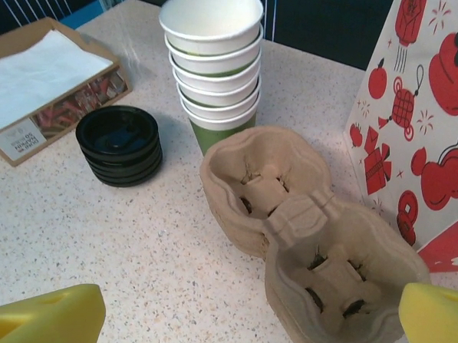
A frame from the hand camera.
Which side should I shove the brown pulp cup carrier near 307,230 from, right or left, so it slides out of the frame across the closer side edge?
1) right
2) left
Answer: 2) left
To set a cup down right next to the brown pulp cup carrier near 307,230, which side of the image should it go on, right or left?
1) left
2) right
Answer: 2) right
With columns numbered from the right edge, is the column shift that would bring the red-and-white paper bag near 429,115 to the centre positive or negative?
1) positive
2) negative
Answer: 1) positive
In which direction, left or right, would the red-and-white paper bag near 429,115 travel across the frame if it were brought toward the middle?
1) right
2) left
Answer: 2) left
